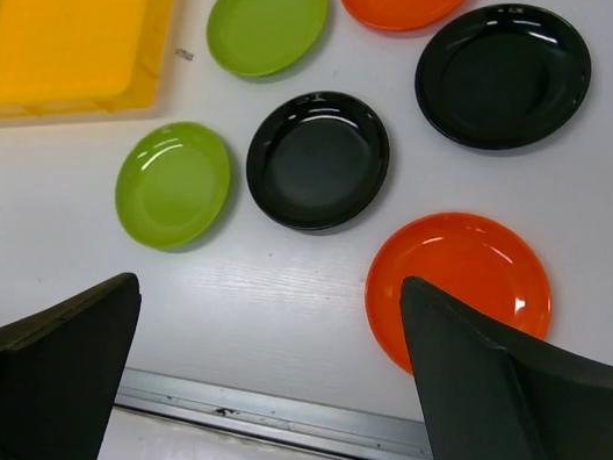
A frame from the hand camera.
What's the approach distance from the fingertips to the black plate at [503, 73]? Approximately 31.0 cm.
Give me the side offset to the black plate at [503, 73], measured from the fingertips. 21.2 cm right to line up with the black plate at [503, 73].
